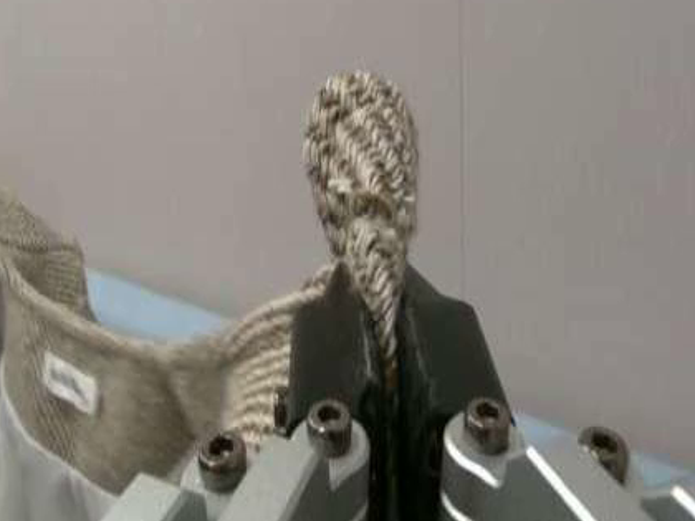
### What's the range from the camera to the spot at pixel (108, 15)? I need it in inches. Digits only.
42.7

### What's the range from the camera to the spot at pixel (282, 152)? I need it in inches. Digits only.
34.4

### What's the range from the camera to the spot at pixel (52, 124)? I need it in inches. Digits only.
52.5

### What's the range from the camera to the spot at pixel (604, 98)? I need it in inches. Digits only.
22.5

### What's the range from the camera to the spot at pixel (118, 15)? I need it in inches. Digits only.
41.9

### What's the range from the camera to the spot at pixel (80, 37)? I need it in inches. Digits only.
45.9

